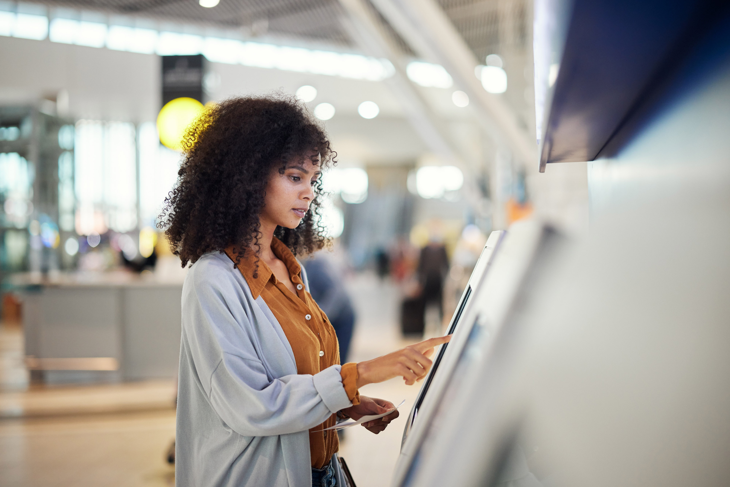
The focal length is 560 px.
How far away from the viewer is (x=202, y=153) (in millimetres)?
1394

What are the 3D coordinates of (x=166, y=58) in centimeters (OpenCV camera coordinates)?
(-205, -191, 580)

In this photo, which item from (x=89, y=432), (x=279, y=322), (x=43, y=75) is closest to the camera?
(x=279, y=322)

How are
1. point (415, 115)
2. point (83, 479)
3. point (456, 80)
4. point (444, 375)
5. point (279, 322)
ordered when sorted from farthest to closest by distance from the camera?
1. point (415, 115)
2. point (456, 80)
3. point (83, 479)
4. point (279, 322)
5. point (444, 375)

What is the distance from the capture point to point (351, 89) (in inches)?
563

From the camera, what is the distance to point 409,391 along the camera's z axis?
5.54m

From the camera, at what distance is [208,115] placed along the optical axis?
1.50 meters

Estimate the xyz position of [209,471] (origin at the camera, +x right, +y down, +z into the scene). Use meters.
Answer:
(-0.33, 0.49, 1.21)

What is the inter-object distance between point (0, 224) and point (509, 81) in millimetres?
11071

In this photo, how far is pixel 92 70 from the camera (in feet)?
37.1

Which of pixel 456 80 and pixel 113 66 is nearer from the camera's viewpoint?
pixel 456 80

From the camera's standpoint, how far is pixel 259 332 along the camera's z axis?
4.00 ft

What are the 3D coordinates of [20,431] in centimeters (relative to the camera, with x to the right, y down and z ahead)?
(-276, 151, 449)

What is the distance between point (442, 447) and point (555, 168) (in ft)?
28.1

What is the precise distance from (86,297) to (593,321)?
6.97 meters

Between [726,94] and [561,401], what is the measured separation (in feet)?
1.15

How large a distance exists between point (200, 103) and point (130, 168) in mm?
9763

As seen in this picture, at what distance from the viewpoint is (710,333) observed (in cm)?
56

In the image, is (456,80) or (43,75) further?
(43,75)

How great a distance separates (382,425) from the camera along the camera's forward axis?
1.35 m

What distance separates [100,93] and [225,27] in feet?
10.8

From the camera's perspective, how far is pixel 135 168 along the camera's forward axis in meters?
14.4
